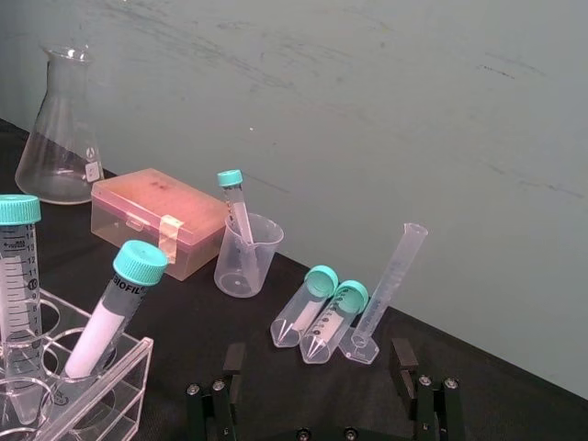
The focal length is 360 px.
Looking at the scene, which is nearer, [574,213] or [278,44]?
[574,213]

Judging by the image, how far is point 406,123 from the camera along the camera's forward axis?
0.599 metres

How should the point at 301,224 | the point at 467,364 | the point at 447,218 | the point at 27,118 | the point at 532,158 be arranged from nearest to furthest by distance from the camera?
1. the point at 467,364
2. the point at 532,158
3. the point at 447,218
4. the point at 301,224
5. the point at 27,118

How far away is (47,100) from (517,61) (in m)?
0.603

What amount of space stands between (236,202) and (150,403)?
6.96 inches

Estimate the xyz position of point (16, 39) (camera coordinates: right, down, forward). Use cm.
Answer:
(-64.6, -43.2, 82.8)

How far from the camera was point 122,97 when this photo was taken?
0.788 meters

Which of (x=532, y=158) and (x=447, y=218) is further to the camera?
(x=447, y=218)

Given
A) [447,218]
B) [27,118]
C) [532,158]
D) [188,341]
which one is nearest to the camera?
[188,341]

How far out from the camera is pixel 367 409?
0.936 feet

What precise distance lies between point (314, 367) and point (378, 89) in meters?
0.470

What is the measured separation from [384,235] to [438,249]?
0.098m

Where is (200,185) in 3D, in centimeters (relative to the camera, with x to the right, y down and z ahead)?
(-21.2, -9.1, 79.4)

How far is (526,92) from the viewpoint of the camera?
1.722ft

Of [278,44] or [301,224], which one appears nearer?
[278,44]

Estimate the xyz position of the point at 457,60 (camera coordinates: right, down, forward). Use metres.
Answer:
(0.242, -0.253, 0.545)

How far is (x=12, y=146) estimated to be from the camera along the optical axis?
0.470 metres

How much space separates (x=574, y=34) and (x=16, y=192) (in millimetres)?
724

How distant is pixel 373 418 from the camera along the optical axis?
11.03 inches

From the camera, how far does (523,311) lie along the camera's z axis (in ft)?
2.041

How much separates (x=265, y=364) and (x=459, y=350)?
225mm

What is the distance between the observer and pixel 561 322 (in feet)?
1.991

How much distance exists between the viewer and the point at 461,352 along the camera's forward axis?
388 mm
